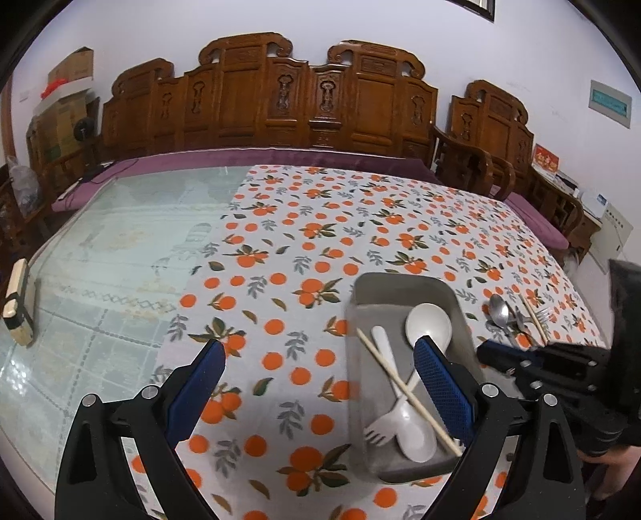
- camera depth of the spot at 361,256 (cm): 36.8
- the spot at 492,291–the spot at 341,366 distance (cm): 29.2
- the spot at 335,139 depth from viewpoint (cm): 112.5
- camera depth of the spot at 179,153 (cm): 105.4
- the spot at 341,366 depth estimate (cm): 23.9
- depth order the spot at 219,241 vs the spot at 290,119 - farther: spot at 290,119
- distance camera to the spot at 492,291 (cm): 33.7
